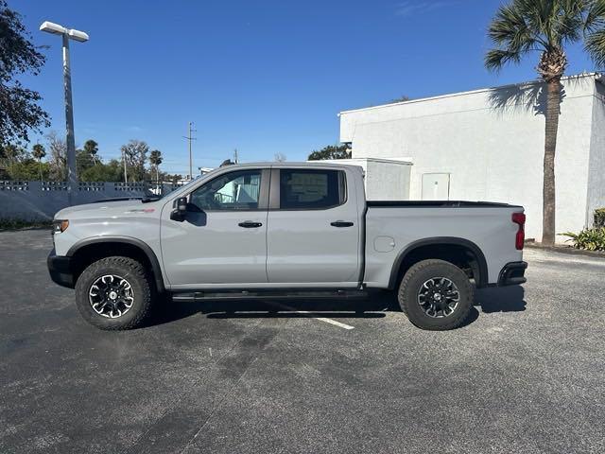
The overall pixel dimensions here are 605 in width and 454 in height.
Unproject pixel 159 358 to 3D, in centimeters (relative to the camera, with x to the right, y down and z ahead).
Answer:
(-143, 131, 409)

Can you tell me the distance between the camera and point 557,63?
11.5 m

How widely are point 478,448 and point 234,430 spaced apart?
1658 millimetres

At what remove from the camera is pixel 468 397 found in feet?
11.1

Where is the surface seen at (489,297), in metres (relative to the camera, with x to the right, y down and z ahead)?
(2.87, 1.08, 6.31)

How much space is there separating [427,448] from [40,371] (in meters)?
3.45

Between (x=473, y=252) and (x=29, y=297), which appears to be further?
(x=29, y=297)

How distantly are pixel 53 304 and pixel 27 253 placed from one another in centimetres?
516

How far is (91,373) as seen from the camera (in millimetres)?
3783

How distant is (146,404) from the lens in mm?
3264

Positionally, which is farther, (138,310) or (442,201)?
(442,201)

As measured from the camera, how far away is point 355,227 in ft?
15.4

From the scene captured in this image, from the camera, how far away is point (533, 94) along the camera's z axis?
42.7 ft

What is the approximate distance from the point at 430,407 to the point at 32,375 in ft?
11.5

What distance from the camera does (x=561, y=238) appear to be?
12.8 meters

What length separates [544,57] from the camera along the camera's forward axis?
1178 centimetres

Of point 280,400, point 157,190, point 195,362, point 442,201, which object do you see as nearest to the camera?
point 280,400

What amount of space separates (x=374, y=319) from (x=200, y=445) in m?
3.01

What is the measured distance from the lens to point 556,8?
10.7 meters

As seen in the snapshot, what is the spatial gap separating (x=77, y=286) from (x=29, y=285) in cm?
308

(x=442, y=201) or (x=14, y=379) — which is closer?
(x=14, y=379)

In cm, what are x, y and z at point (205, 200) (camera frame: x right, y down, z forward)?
(-111, -31, 471)

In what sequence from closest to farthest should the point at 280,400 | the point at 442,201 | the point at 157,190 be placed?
the point at 280,400, the point at 442,201, the point at 157,190
